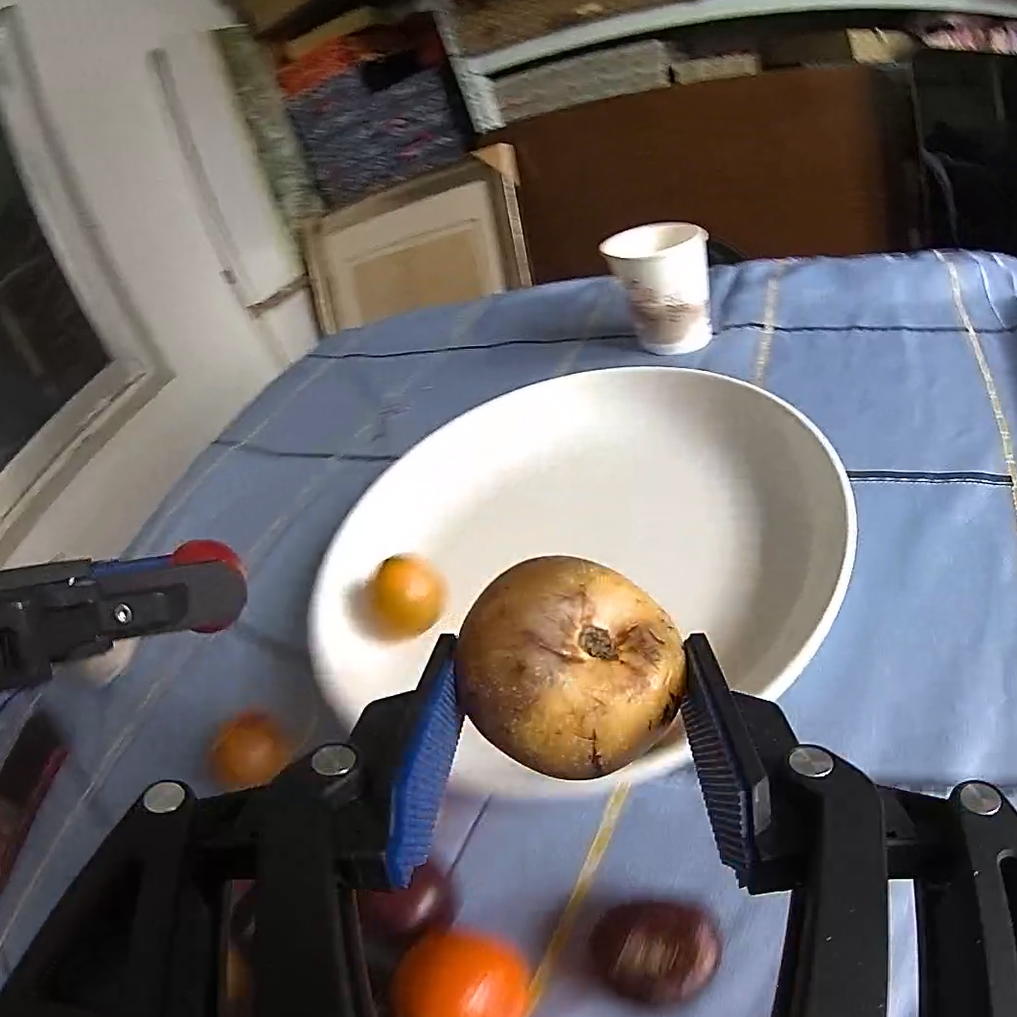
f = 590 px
Suppose a laser rangefinder on the camera measures both. Which reflection returns sooner, the brown fruit at (568, 661) or the tan round fruit at (404, 589)?
Answer:
The brown fruit
To get the plate at (685, 480) out of the picture by the longest sideways route, do I slide it right or left?
Answer:
Left
Pushing the tan round fruit at (404, 589) away from the brown fruit at (568, 661): right or left, camera view?
Answer:
Left
A rangefinder aimed at the brown fruit at (568, 661) accidentally measured the tan round fruit at (404, 589) instead. Is the resulting reading for the brown fruit at (568, 661) too low or too high?
Answer:
Too high
